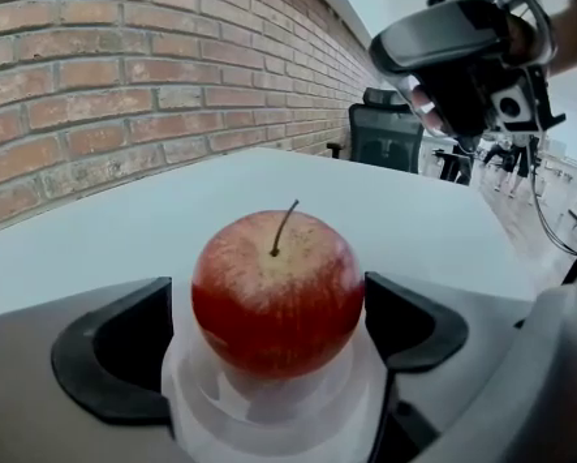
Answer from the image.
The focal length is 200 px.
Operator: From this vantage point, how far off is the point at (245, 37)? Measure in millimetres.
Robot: 365 millimetres
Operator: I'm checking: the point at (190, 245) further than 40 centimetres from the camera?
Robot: no
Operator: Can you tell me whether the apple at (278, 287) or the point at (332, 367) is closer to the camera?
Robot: the apple at (278, 287)
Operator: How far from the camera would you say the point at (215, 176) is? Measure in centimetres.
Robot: 34.9 centimetres
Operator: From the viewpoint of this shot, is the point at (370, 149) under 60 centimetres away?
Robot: no
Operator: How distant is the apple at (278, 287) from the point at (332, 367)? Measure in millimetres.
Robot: 74 millimetres
